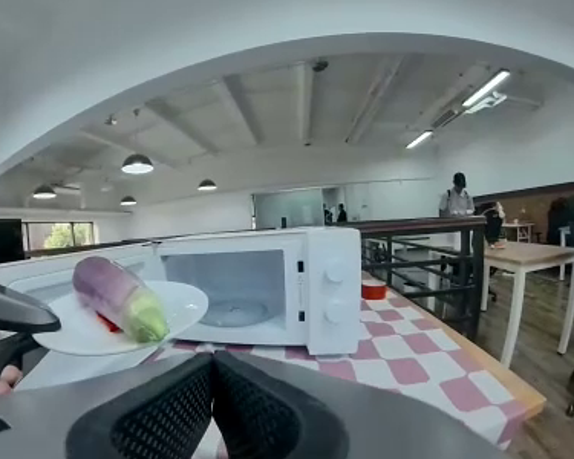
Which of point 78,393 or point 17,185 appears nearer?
point 78,393

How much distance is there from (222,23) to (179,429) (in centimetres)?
196.9

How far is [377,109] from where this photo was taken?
4.484 meters

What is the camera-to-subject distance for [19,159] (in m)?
1.482

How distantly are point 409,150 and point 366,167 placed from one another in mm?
1332

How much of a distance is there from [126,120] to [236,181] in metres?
2.925

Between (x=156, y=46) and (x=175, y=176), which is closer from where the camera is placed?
(x=156, y=46)

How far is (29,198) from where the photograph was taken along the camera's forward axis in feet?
9.898

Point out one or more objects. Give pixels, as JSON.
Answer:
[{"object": "white microwave", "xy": [265, 288]}]

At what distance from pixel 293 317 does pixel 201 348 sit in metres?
0.220

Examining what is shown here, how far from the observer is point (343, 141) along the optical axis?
5.833 metres

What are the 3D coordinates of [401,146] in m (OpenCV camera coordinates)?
(3.052, -2.126, 5.936)

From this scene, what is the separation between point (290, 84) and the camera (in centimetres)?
384.4

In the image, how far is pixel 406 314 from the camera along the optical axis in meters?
0.628

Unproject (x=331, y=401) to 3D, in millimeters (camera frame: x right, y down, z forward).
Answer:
(18, 58, 71)

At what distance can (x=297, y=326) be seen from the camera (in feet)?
1.514

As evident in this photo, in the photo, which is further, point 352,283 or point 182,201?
point 182,201

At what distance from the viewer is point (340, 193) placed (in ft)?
19.188
